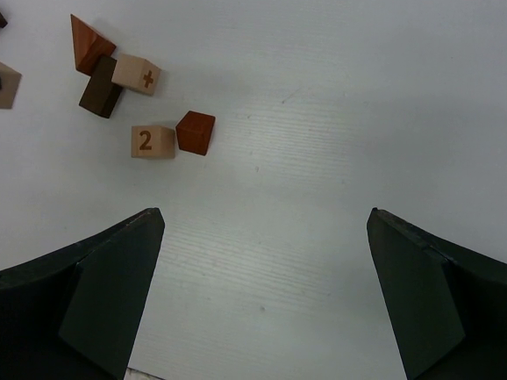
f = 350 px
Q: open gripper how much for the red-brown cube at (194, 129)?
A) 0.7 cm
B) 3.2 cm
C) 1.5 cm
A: B) 3.2 cm
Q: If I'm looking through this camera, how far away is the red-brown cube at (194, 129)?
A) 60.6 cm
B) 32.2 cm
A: B) 32.2 cm
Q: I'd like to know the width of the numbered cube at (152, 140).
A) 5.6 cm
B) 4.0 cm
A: B) 4.0 cm
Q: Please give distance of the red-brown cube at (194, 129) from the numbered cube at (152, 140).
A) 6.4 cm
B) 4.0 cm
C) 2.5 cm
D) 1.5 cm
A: B) 4.0 cm
